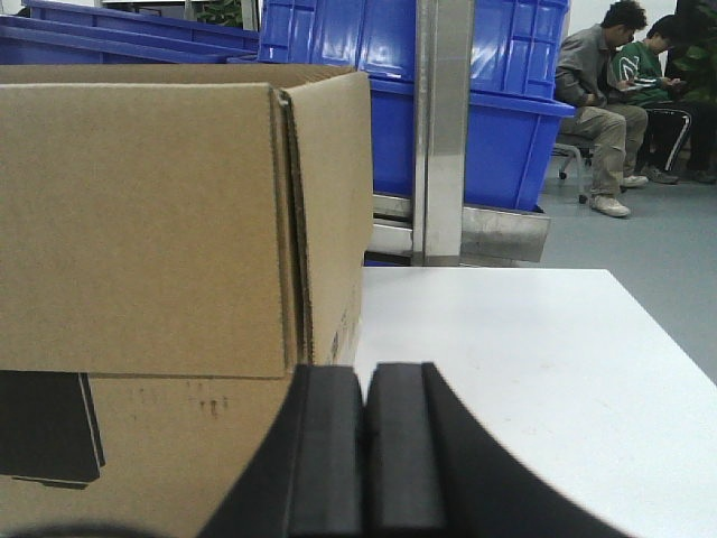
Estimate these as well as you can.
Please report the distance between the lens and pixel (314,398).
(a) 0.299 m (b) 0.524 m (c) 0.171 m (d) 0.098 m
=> (d)
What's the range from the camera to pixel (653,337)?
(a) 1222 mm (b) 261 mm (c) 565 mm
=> (c)
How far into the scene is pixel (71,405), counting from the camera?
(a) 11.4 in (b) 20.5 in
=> (a)
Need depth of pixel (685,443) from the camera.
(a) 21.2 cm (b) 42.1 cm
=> (b)
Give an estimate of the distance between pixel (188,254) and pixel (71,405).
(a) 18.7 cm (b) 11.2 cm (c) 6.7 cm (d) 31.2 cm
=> (b)
